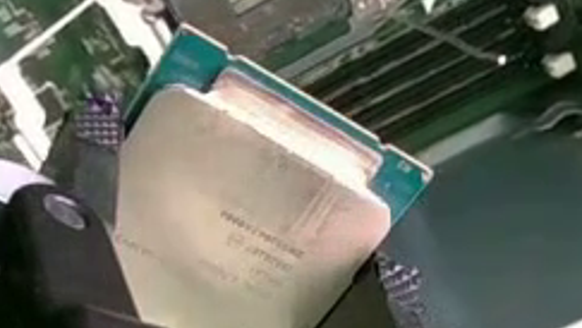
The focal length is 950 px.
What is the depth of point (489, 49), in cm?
35.7
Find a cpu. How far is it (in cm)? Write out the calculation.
Location: (262, 209)
Opposite edges: (118, 151), (343, 288)
Span in the image = √((343 − 118)² + (288 − 151)²) = 263 px
True span ≈ 4.1 cm
Depth = focal length × true span ÷ span in the image = 950 × 4.1 ÷ 263 = 14.8 cm
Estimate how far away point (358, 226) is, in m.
0.143
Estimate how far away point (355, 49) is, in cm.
36.2
